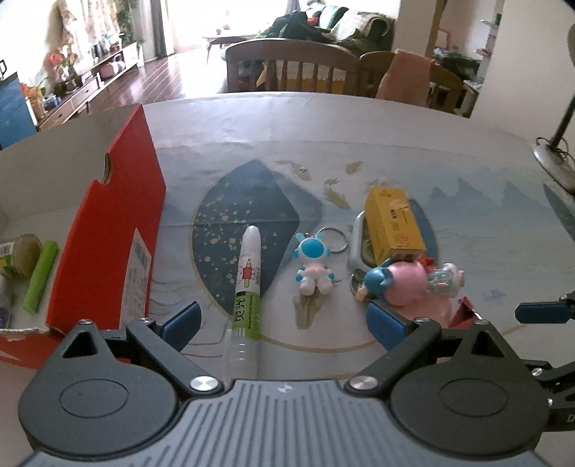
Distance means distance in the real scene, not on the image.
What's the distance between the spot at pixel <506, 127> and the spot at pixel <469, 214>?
939 millimeters

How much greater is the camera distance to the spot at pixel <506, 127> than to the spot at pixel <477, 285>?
567 millimeters

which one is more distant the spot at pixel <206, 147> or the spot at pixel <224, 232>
The spot at pixel <206, 147>

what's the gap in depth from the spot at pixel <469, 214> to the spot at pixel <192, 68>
2705 millimeters

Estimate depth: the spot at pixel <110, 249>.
145 millimeters

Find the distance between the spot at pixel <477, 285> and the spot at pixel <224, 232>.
259 millimeters

